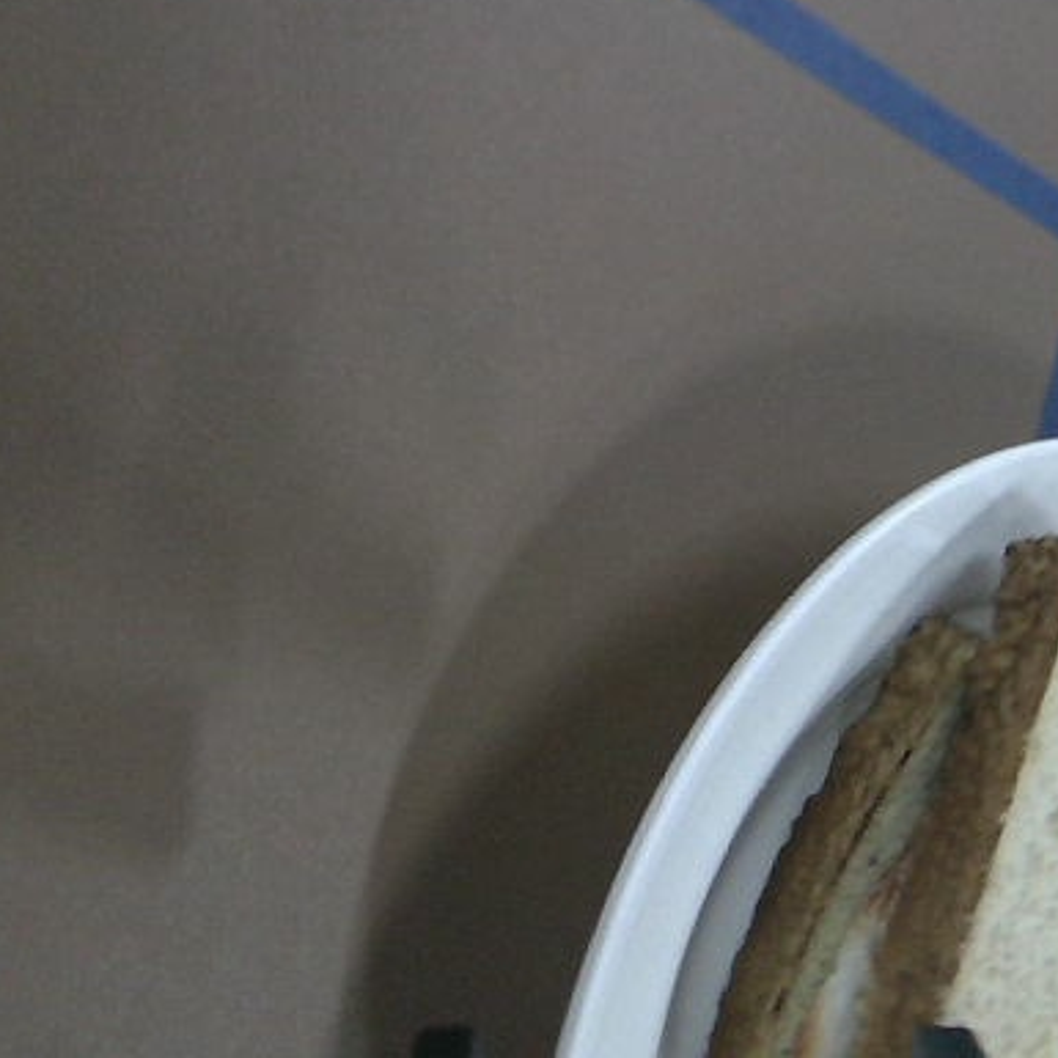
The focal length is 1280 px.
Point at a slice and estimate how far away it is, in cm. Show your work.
Pixel: (858, 823)
Opposite edges: (798, 823), (889, 870)
Apparent size = √((889 - 798)² + (870 - 823)²) = 102 px
Actual size ≈ 1.7 cm
Distance = focal length × actual size / apparent size = 1280 × 1.7 / 102 = 21.3 cm
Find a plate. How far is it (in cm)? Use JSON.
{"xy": [754, 757], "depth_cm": 20.5}
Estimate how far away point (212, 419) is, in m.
0.176
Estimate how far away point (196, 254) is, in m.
0.174
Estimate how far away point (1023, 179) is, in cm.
27.3
